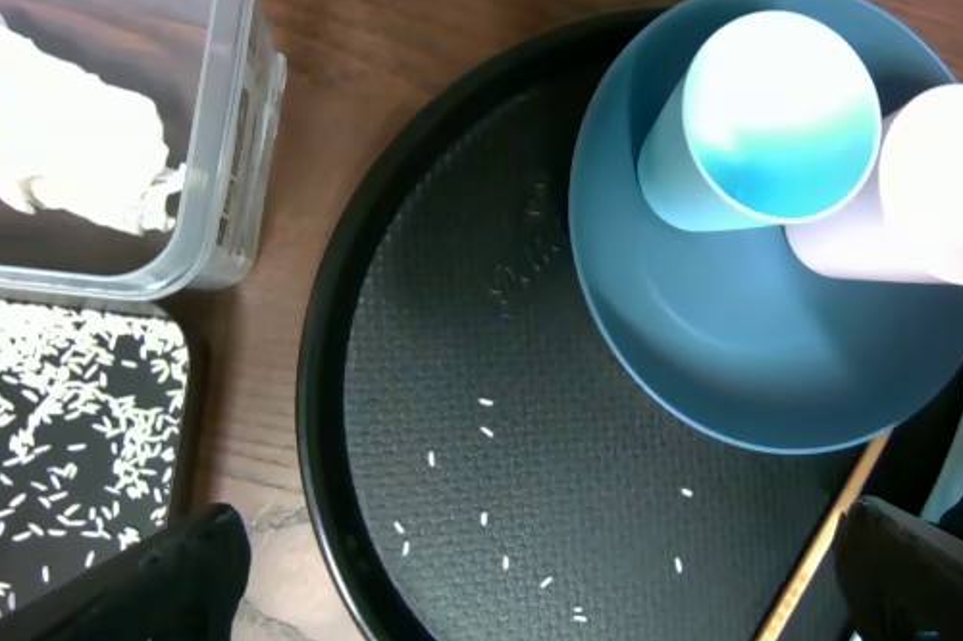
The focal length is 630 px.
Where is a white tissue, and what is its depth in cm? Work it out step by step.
Location: (68, 128)
Opposite edges: (11, 204), (85, 72)
Size in the image = √((85 − 11)² + (204 − 72)²) = 151 px
Actual size ≈ 5.8 cm
Depth = focal length × actual size / size in the image = 630 × 5.8 / 151 = 24.2 cm
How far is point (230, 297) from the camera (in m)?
0.269
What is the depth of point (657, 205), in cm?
28.4
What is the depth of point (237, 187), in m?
0.225
